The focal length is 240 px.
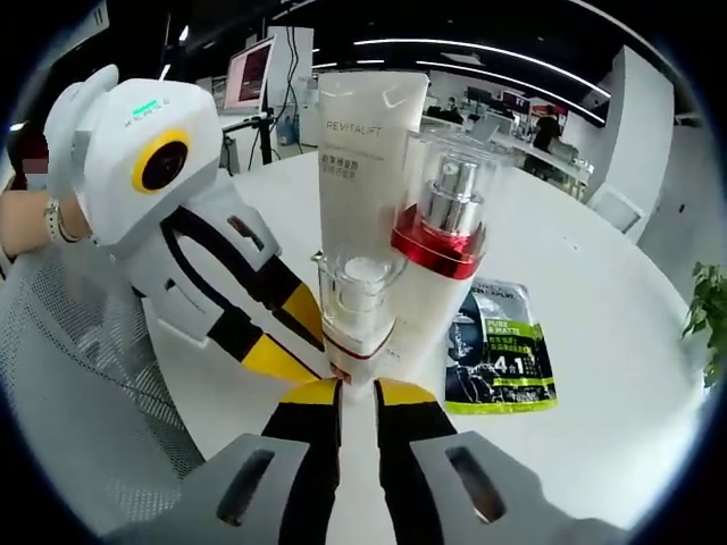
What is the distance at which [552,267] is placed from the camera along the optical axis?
28.8cm

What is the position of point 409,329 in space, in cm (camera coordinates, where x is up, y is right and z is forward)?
(-2.8, 2.5, 11.7)

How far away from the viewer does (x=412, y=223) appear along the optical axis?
93 mm

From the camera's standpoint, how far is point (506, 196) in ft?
1.59

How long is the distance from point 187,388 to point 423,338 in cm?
18.9

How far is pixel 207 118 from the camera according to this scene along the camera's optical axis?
6.7 cm

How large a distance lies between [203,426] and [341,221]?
17.9 cm

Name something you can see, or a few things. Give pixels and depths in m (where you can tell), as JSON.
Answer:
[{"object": "red collar", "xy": [437, 233], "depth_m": 0.086}, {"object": "white mesh wall", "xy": [68, 386]}, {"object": "white REVITALIFT tube", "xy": [361, 136], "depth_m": 0.091}]

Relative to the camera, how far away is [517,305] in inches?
8.93

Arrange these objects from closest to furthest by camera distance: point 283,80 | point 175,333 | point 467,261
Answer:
point 467,261 → point 175,333 → point 283,80

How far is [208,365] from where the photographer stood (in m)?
0.17

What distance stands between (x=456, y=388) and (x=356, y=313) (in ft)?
0.42

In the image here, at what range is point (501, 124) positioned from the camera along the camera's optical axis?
2.30m

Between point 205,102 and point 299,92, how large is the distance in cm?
401.3

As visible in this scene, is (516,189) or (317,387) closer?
(317,387)

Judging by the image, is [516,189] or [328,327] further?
[516,189]

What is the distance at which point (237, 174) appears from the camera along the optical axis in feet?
1.63

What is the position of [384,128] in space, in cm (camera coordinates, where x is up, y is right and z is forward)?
(5.8, 1.0, 8.3)
